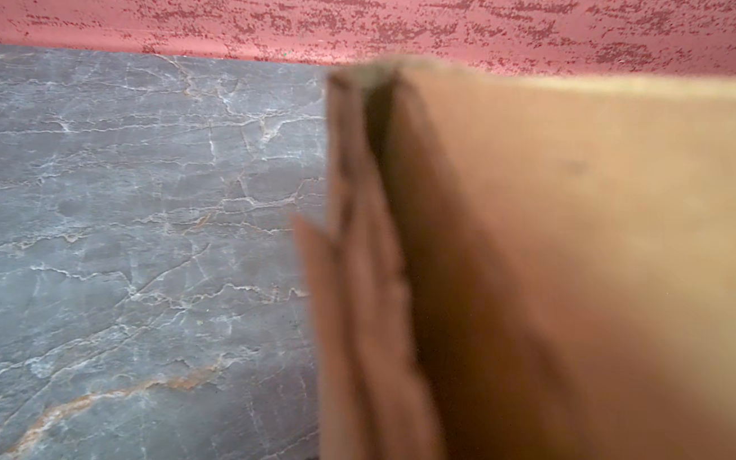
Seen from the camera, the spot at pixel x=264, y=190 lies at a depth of 24 centimetres.
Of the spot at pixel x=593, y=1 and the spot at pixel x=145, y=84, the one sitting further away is the spot at pixel x=593, y=1.
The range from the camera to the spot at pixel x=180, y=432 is 15 centimetres.
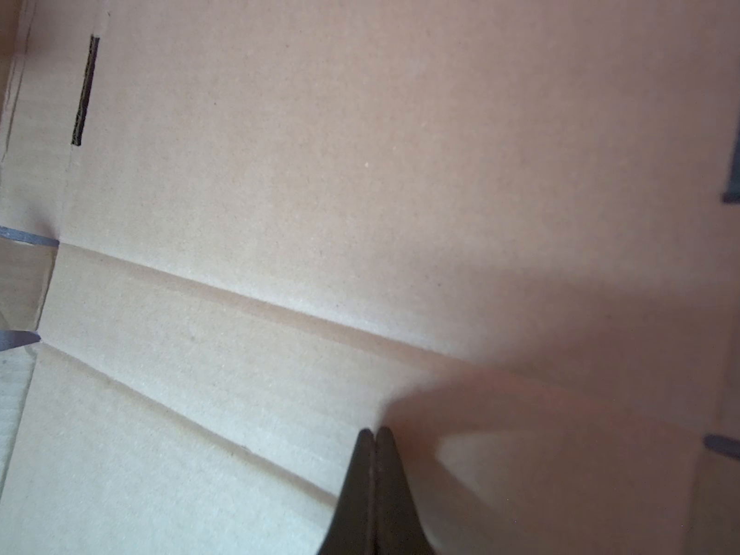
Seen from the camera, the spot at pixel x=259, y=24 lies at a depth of 12 centimetres.
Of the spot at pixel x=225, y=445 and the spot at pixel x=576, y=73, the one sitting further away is the spot at pixel x=225, y=445.
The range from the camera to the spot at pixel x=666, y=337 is 8 centimetres.
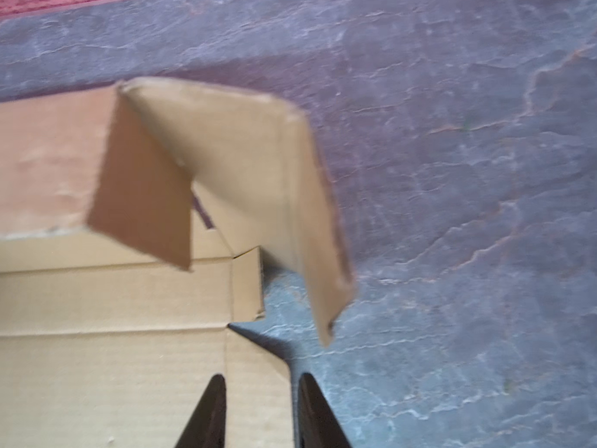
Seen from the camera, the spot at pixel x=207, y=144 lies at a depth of 11 centimetres.
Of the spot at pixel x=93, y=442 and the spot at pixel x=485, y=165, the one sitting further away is the spot at pixel x=485, y=165.
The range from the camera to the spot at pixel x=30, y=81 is 28 centimetres.
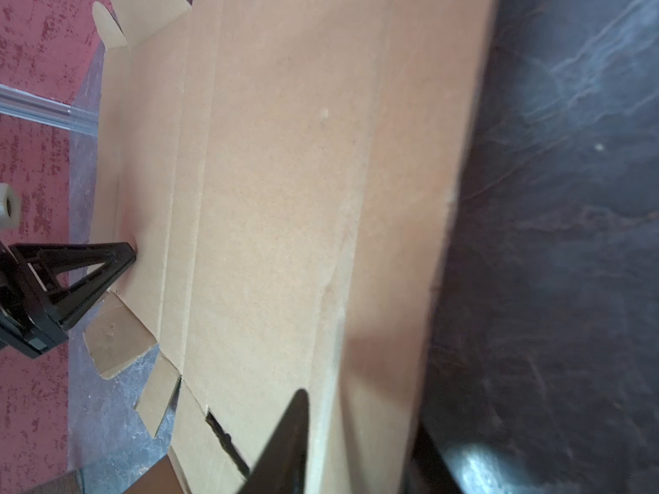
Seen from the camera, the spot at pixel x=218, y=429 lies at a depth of 18 centimetres.
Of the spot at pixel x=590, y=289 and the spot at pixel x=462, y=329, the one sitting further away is the spot at pixel x=462, y=329.
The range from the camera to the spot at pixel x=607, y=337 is 7 centimetres.
